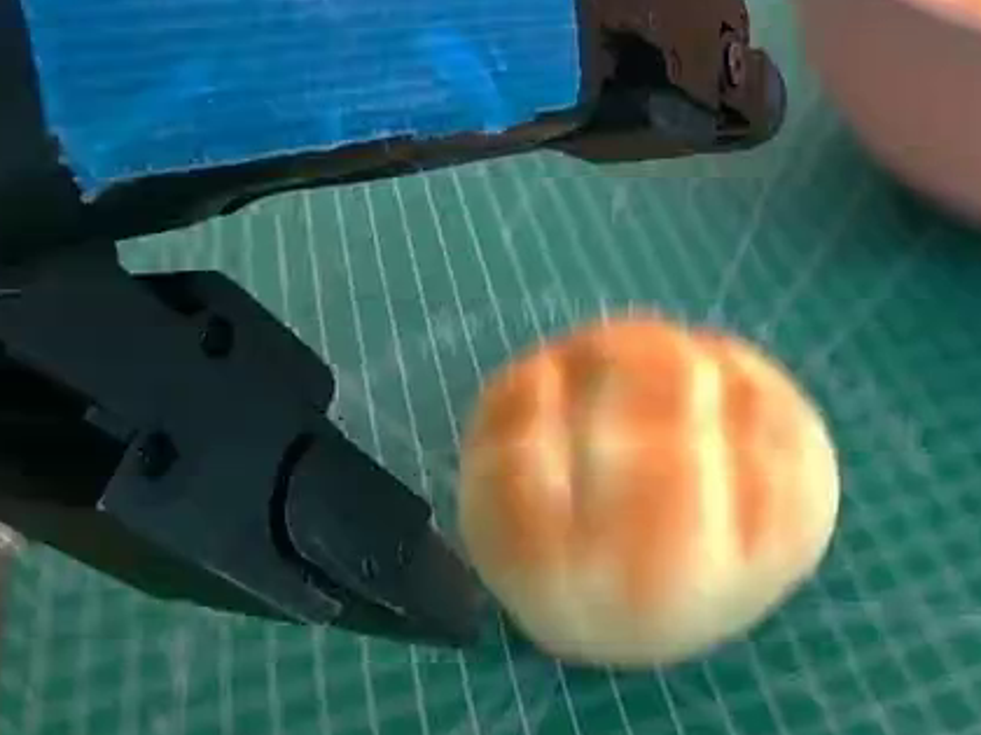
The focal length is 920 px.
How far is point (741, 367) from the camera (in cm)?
19.7
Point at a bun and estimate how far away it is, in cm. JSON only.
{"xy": [652, 479], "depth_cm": 17.4}
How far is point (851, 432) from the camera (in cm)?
23.1
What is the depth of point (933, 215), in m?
0.287
